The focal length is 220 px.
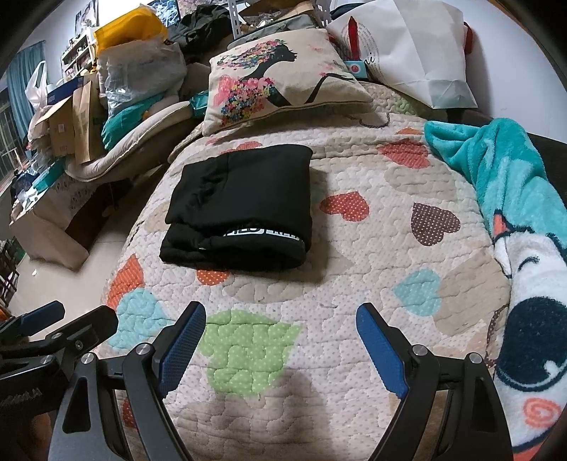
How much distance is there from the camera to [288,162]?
9.88 inches

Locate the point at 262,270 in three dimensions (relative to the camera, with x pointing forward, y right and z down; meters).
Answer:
(0.225, -0.019, 0.027)

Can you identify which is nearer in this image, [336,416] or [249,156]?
[336,416]

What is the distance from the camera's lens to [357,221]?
252 millimetres

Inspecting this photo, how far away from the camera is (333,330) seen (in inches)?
6.79

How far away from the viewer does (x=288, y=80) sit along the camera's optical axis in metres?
0.359

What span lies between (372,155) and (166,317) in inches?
15.15

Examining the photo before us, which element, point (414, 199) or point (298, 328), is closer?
point (298, 328)

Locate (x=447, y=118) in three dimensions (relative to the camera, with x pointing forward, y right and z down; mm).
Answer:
(375, 440, -331)

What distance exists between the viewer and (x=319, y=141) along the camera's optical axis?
0.343m

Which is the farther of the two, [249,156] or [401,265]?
[249,156]

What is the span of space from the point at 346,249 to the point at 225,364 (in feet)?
0.546

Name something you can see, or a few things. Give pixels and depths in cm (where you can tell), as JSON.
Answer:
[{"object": "flower-print pillow", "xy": [280, 73], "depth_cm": 36.0}, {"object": "teal blanket", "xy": [510, 185]}, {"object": "white bag", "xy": [419, 52]}]

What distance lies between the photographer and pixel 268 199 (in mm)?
211

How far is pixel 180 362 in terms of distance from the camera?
0.077m

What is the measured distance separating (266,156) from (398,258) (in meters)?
0.202

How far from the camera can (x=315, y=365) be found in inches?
6.05

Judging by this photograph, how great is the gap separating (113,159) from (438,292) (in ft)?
2.756
